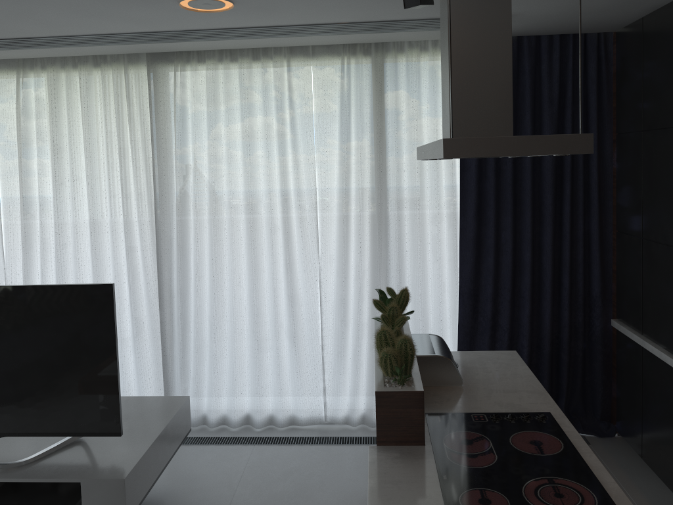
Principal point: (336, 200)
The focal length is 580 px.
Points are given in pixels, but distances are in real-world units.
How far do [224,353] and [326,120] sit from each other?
1730 mm

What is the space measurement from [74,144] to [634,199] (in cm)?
358

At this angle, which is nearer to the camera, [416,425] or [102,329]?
[416,425]

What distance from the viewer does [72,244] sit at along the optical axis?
158 inches

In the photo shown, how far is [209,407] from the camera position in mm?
3986

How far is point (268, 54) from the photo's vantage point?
381 cm

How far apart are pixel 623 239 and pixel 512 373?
1297 mm

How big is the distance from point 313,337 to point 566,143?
8.48 feet

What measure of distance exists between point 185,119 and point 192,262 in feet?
3.18

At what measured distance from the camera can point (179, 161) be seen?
3.83 m

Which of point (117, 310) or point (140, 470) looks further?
point (117, 310)

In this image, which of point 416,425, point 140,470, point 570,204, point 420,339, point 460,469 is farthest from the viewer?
point 570,204

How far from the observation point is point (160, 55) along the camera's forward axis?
12.6 feet

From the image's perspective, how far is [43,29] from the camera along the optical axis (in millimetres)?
3070

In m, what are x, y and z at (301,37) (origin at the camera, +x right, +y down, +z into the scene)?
(-0.21, -0.97, 3.47)

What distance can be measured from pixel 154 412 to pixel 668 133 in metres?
3.04

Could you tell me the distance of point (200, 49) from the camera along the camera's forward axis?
3725 mm

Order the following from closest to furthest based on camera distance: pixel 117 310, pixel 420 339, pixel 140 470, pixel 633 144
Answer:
pixel 140 470 → pixel 420 339 → pixel 633 144 → pixel 117 310

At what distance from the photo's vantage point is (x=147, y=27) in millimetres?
3111

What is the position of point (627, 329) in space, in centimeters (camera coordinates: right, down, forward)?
(173, 76, 345)

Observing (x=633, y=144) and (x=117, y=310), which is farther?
(x=117, y=310)

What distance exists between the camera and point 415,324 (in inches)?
152

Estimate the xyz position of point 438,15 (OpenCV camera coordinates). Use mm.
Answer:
(535, -970, 3041)
